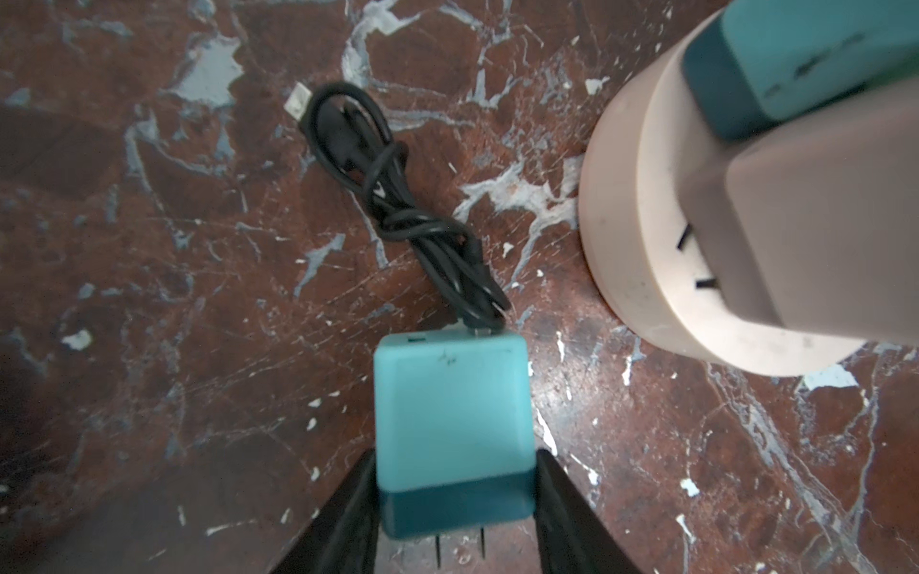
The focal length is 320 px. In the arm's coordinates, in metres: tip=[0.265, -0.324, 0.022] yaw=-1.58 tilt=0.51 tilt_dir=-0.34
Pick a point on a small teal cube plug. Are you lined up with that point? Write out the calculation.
Small teal cube plug: pixel (449, 408)
Going straight down, the gripper lands at: (456, 467)
Offset right in the image ~ -0.005 m
Offset up in the image ~ 0.022 m
Image right, in the arm's axes = (cos(yaw), sin(yaw)) = (cos(-1.58), sin(-1.58)) = (-0.009, -1.000)
Image up, in the arm's axes = (-sin(yaw), cos(yaw)) = (1.000, -0.009)
Move = offset right * image right + offset up * image up = -0.005 * (-0.009, -1.000) + 0.022 * (1.000, -0.009) = (0.022, 0.005) m
Target = tip + move = (0.265, -0.324) + (0.022, 0.005) = (0.287, -0.319) m
Distance to move = sqrt(0.022**2 + 0.005**2) = 0.023 m
Lined up (within 0.02 m)? 0.023 >= 0.02, so no
